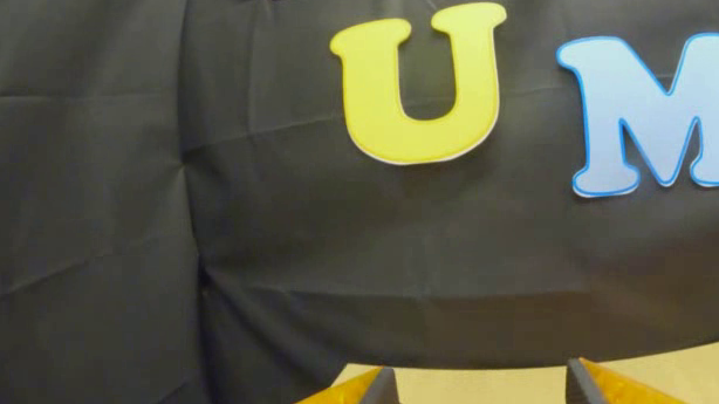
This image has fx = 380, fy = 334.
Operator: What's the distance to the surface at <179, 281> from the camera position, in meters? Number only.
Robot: 0.938
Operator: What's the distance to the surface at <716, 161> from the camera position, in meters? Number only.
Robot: 0.446
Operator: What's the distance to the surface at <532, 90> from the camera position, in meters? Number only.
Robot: 0.624
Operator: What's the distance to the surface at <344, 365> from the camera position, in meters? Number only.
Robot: 0.825
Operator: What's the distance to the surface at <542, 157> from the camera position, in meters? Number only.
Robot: 0.617
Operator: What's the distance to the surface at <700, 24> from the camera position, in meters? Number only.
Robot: 0.437
